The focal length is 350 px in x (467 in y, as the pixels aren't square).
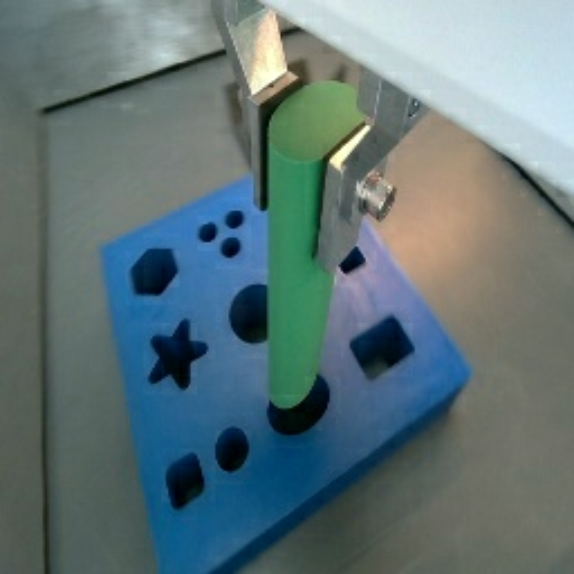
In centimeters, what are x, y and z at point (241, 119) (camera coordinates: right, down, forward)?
(-5.3, -17.1, 47.1)

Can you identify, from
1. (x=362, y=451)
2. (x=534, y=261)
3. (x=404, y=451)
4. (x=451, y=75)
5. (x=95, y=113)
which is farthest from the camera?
(x=95, y=113)

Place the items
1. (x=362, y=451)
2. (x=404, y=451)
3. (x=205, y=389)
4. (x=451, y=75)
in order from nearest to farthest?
(x=451, y=75) → (x=362, y=451) → (x=205, y=389) → (x=404, y=451)

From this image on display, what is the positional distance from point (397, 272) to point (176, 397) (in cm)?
19.2

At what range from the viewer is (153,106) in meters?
0.509

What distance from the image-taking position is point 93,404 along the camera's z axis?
0.999ft

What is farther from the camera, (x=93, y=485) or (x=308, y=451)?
(x=93, y=485)

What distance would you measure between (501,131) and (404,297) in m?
0.224

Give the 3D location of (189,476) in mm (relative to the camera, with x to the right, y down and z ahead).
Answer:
(-65, 101, 251)

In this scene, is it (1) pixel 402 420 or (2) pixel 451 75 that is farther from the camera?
(1) pixel 402 420

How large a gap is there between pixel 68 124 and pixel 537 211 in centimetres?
61.1

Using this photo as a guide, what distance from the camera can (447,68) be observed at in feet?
0.229

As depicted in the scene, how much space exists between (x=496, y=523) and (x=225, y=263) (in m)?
0.256

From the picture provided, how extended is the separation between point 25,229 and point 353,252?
13.88 inches

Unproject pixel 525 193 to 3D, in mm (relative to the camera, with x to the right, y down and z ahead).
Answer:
(283, -83, 401)

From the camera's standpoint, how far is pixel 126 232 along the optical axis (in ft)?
1.304

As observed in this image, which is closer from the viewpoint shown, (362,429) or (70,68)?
(362,429)

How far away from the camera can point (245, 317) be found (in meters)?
0.314

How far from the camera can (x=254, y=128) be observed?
0.436 feet

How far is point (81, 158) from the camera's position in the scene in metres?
0.462

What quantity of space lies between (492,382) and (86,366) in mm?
362

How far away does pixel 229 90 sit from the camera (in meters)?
0.459

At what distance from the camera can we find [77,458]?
284 millimetres
